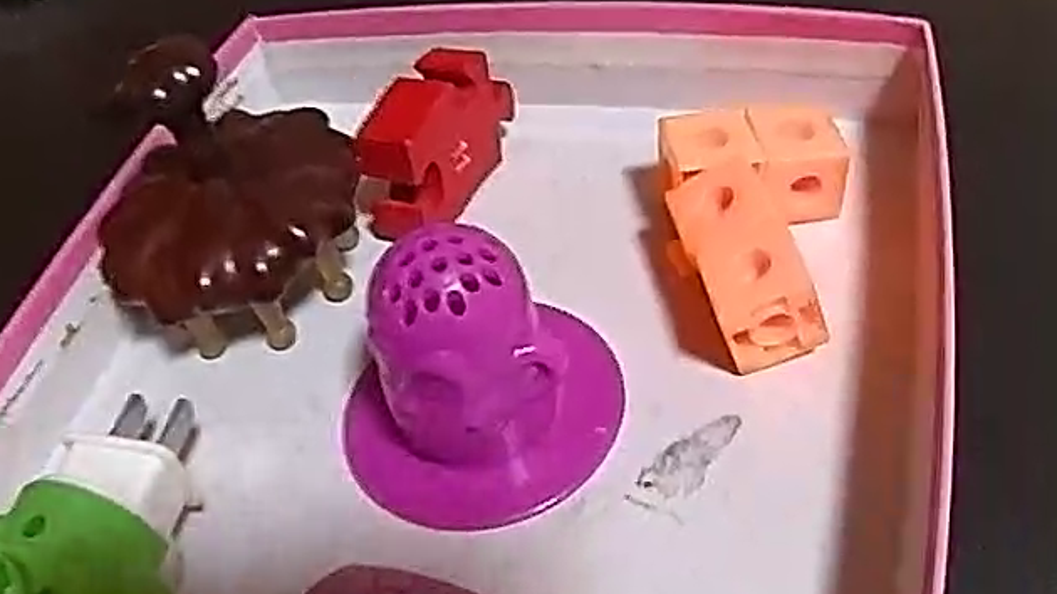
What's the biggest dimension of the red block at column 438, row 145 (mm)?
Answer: My estimate is 48 mm.
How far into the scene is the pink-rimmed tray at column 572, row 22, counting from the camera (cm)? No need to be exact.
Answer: Maybe 25 cm.
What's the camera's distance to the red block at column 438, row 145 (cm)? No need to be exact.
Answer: Around 23 cm.
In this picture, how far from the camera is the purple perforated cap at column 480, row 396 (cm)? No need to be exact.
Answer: Maybe 18 cm.
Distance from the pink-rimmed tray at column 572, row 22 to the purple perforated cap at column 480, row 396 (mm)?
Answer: ~118 mm
